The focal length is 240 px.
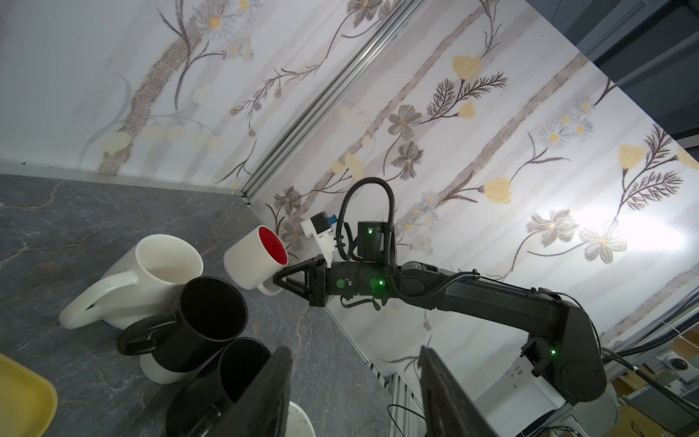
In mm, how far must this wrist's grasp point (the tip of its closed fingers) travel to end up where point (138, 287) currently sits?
298

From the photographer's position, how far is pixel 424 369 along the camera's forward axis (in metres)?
0.084

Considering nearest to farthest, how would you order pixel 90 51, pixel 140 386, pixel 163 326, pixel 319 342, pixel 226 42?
1. pixel 163 326
2. pixel 140 386
3. pixel 90 51
4. pixel 226 42
5. pixel 319 342

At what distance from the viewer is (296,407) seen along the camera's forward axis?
0.998 feet

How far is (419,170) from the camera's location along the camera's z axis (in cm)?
73.2

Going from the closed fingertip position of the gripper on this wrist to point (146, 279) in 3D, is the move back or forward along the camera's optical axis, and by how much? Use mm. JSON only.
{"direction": "forward", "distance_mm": 182}

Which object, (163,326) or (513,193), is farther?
(513,193)

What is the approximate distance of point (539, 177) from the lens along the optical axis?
670 millimetres

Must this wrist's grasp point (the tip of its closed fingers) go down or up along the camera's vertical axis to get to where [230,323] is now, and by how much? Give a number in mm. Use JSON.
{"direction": "down", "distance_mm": 88}

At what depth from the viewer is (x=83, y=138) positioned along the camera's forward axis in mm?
397

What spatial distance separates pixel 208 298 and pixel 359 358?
0.471 metres

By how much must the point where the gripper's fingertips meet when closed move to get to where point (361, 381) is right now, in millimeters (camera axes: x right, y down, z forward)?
(10, 332, 507)

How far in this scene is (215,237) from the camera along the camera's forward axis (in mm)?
542

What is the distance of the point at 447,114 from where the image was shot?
71.2 centimetres

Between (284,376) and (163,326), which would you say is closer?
(284,376)

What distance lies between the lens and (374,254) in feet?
1.372

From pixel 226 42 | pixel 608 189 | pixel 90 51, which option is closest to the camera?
pixel 90 51

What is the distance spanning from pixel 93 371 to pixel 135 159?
37.9 cm

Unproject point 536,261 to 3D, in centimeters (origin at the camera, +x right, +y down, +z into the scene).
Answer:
(49.4, 11.8, 67.6)

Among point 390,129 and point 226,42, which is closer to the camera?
point 226,42

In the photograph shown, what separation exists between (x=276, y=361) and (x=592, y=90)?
92.4 cm

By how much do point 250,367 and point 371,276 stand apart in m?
0.213

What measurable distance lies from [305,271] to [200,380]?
0.199m

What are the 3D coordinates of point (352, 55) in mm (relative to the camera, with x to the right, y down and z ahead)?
(-17, -452, 733)

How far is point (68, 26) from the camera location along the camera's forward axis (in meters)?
0.307

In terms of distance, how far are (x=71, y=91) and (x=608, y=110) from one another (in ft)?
3.622

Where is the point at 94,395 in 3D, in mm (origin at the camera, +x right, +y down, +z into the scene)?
(-269, 171, 249)
